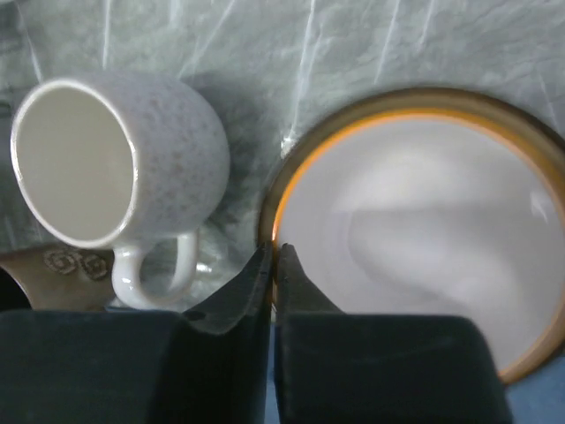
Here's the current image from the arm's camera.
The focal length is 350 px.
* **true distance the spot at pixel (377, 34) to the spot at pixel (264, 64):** 2.6 inches.
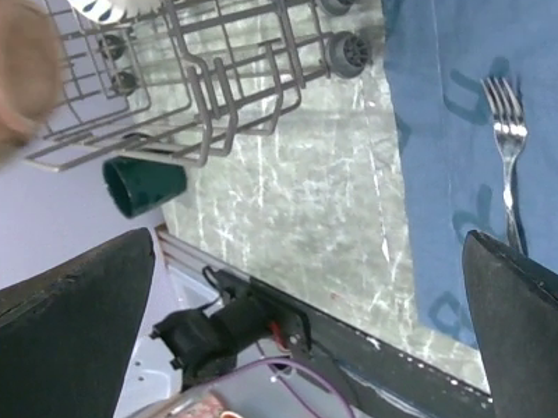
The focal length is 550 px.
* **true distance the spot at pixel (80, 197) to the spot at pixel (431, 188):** 24.4 inches.
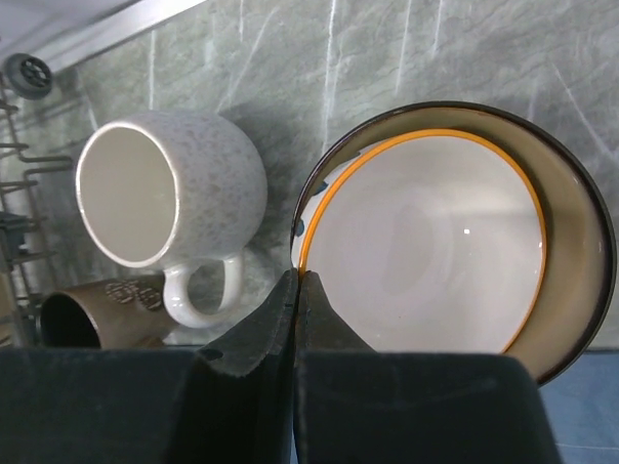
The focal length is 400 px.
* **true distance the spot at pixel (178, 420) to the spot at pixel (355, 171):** 4.8 inches.
